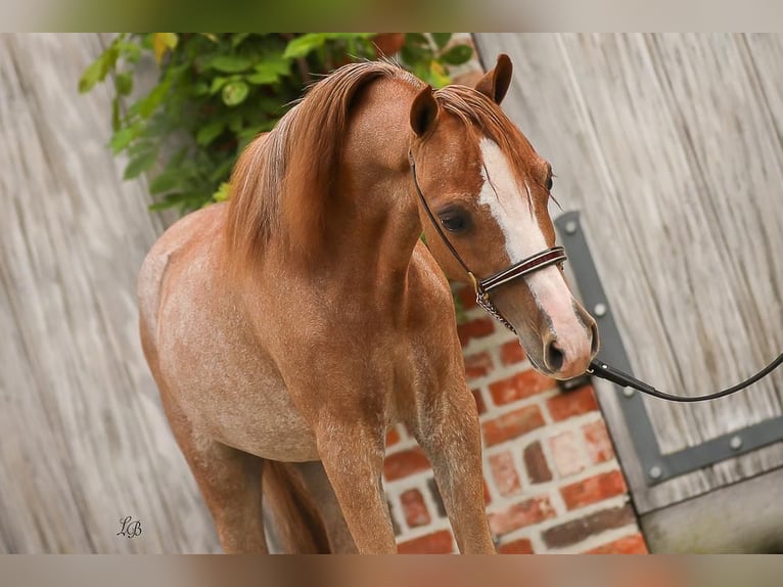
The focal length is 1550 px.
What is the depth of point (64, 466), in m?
4.487
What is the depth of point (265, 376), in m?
3.407
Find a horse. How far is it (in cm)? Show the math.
Location: (351, 305)
Opposite edges: (224, 550), (502, 55)
Span in pixels = sqrt((502 - 224)^2 + (550 - 55)^2) = 568 px
Actual span: about 118.0 cm
Distance from the camera = focal length * actual span / span in pixels = 1550 * 118.0 / 568 = 322.0 cm
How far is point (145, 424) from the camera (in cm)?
455.7
